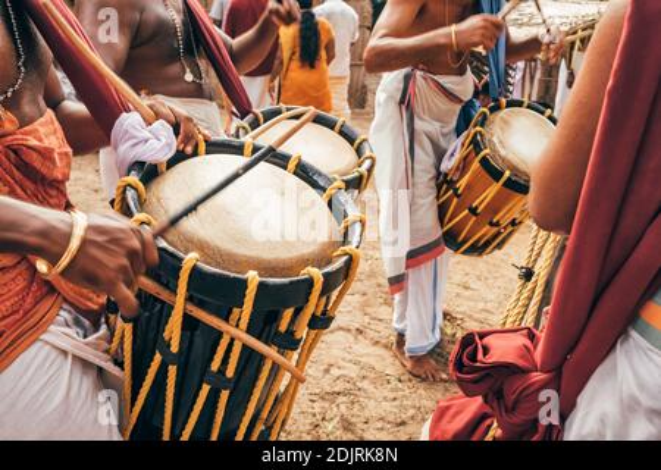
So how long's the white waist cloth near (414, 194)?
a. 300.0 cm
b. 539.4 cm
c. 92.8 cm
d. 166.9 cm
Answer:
c
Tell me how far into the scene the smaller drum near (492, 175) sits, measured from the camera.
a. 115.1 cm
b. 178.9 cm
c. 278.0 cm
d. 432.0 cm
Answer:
c
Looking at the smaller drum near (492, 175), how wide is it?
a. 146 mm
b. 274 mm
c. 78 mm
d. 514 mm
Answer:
b
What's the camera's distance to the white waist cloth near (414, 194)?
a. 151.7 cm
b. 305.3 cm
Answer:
b
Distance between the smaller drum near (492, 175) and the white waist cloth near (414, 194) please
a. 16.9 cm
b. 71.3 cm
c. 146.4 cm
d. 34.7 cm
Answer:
d
